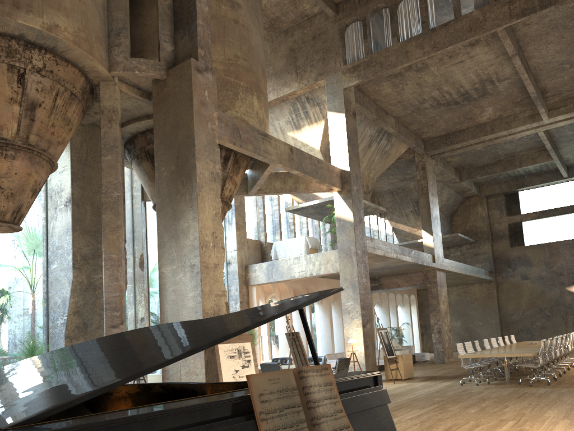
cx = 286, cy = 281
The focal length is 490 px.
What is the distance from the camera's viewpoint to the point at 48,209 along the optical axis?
35.9 ft

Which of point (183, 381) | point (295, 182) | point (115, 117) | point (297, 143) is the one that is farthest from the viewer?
point (297, 143)

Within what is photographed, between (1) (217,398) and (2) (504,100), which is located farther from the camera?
(2) (504,100)

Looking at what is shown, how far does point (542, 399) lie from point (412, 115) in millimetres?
12457

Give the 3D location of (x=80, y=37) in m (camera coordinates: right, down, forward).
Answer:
(-3.40, -4.02, 8.10)

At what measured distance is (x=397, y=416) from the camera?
27.4ft

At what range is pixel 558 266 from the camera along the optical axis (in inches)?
1028

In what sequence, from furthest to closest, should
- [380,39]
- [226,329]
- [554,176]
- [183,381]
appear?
[554,176], [380,39], [183,381], [226,329]

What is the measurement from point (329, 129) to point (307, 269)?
435cm

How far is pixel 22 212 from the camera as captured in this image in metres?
8.68

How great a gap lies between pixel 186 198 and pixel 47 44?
322cm

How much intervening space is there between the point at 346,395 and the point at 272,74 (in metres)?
16.7

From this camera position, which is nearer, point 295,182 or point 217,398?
point 217,398

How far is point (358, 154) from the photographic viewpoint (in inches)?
599

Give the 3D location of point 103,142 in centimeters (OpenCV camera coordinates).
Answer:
(-333, -253, 895)

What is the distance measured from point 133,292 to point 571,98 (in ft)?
105

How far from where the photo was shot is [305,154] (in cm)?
1320

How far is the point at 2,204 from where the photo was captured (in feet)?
27.3

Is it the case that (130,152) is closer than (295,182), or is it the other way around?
(130,152)

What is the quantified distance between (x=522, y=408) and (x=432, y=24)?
1072 cm

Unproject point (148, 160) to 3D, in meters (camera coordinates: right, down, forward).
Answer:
(-3.24, -2.86, 11.56)

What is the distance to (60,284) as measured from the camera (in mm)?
10496

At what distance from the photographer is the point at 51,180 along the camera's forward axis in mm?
10925
